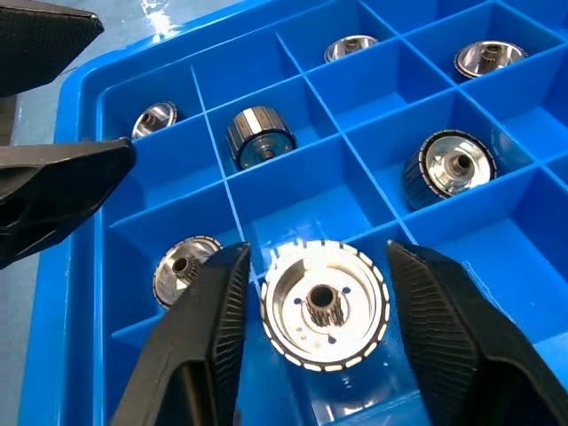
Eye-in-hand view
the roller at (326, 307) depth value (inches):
4.1
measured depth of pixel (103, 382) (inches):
4.4
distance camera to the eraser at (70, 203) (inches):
no eraser in view
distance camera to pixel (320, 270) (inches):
4.7
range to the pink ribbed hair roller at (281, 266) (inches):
no pink ribbed hair roller in view
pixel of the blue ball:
no blue ball visible
